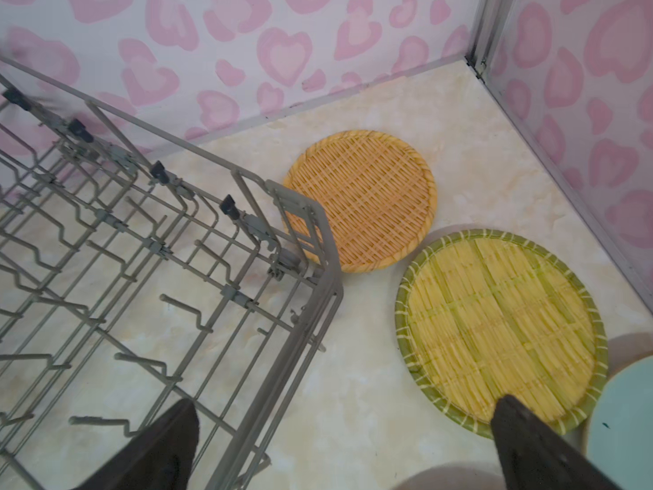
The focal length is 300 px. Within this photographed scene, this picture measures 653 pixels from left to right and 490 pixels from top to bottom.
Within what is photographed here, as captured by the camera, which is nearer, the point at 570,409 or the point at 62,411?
the point at 570,409

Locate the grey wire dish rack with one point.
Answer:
(334, 272)

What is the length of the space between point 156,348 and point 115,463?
280 mm

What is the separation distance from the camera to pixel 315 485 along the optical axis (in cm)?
25.3

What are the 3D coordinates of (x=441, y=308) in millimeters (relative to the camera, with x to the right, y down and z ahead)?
(112, 57, 285)

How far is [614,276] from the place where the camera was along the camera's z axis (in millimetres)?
283

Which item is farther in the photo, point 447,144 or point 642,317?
point 447,144

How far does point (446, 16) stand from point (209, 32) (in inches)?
12.56

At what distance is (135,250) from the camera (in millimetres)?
373

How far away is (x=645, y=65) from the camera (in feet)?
0.884

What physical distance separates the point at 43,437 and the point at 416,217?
1.375ft

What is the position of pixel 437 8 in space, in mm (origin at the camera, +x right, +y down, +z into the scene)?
(153, -304, 402)

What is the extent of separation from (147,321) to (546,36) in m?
0.568

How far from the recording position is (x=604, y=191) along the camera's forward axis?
34.2cm

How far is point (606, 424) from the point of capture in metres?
0.227

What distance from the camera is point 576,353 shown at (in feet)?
0.800

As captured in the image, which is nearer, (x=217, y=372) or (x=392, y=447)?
(x=392, y=447)

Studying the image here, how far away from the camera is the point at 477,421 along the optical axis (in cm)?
23.2
